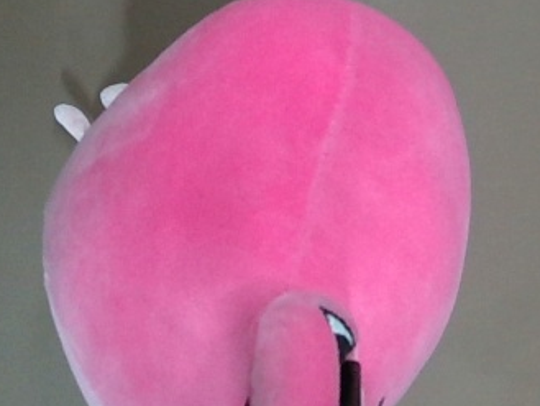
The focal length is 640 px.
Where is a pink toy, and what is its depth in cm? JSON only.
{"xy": [273, 176], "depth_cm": 16.7}
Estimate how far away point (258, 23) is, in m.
0.20
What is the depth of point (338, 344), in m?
0.15
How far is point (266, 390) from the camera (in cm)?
12.4
